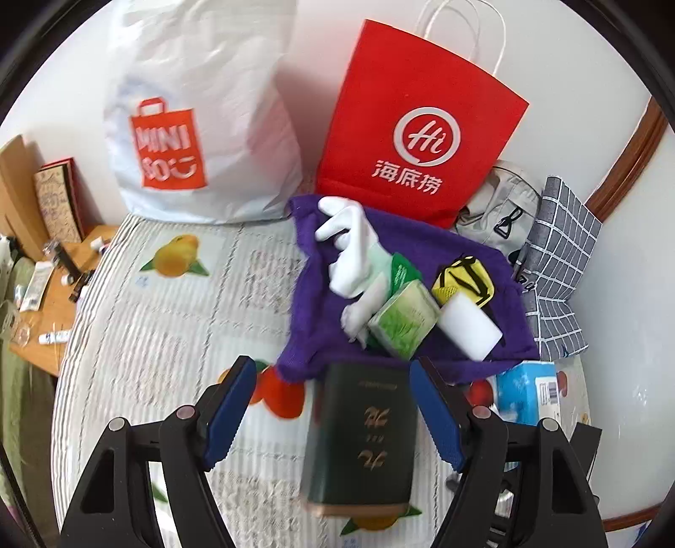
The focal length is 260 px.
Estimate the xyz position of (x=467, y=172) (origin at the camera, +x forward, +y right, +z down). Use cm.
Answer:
(29.4, 18.3, -16.5)

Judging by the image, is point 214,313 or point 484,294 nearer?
point 214,313

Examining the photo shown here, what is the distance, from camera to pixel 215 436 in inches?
2.58

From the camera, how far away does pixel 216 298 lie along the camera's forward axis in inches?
10.00

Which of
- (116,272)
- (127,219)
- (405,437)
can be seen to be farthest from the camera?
(127,219)

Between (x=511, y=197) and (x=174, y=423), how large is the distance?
0.483 m

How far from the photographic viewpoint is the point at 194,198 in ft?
0.773

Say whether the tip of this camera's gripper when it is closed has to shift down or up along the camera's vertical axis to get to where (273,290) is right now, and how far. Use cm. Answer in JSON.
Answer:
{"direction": "up", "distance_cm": 3.7}

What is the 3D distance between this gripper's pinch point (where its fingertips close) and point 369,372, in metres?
0.071

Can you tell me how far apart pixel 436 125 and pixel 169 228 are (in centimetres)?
35.5

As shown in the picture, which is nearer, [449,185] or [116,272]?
[116,272]

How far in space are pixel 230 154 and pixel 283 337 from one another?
0.182 m

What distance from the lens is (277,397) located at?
22.1 centimetres

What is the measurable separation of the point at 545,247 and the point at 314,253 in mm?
362

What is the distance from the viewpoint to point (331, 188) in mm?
337

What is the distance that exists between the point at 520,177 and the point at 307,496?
484mm

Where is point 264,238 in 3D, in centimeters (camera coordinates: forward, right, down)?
(31.0, -8.6, -6.7)

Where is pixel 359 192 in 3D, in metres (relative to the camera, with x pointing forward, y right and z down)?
(0.338, 0.036, -0.138)

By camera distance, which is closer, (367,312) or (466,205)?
(367,312)

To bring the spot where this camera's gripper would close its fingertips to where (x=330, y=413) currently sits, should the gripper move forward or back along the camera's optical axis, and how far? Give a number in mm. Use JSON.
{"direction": "forward", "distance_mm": 39}

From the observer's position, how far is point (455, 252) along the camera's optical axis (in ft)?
1.248

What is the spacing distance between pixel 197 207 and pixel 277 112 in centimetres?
13.6

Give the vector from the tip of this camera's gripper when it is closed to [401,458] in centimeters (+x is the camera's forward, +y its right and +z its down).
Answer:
(3.0, 5.1, 8.9)

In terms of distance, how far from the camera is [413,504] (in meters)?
0.189

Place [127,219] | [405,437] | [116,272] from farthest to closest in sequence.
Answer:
1. [127,219]
2. [116,272]
3. [405,437]

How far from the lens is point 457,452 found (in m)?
0.060

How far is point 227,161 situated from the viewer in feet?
0.660
